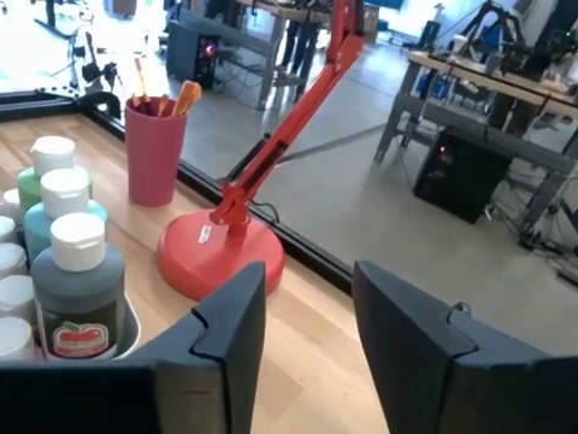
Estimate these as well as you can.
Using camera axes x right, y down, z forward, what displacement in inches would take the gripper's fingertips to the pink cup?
(-6.4, -4.5, 14.2)

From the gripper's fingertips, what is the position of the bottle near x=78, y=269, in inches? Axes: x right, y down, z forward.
(-4.8, 0.5, 4.3)

